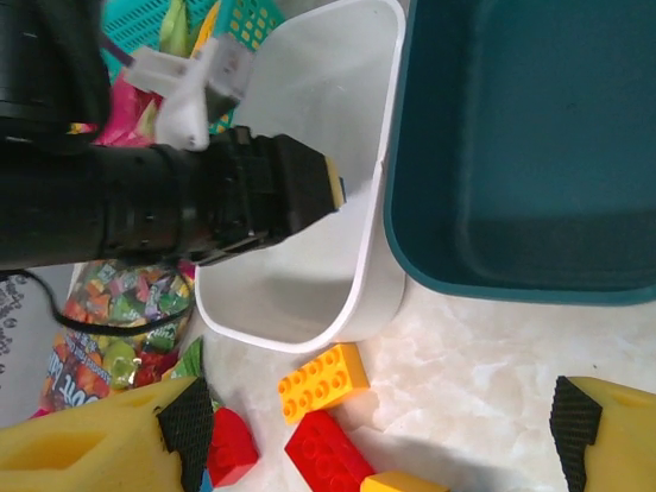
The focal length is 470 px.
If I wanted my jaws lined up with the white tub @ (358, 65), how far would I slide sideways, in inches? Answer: My estimate is 0.7 in left.
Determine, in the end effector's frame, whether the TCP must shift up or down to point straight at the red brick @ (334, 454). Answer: To aim directly at the red brick @ (334, 454), the end effector must shift, in its own frame, down.
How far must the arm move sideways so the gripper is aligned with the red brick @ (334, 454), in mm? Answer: 29 mm left.
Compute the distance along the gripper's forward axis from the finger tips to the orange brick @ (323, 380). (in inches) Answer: About 6.6 in along the axis.
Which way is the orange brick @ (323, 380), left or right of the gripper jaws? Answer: Going by the photo, left.
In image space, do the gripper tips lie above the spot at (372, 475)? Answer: Yes.
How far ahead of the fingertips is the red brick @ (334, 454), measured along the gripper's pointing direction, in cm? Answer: 13.0 cm more.
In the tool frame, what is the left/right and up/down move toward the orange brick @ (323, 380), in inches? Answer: Move the gripper 1.5 in left and 6.3 in down.
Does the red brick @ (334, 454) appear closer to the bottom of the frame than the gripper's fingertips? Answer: Yes.
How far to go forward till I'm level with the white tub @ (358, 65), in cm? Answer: About 33.5 cm.
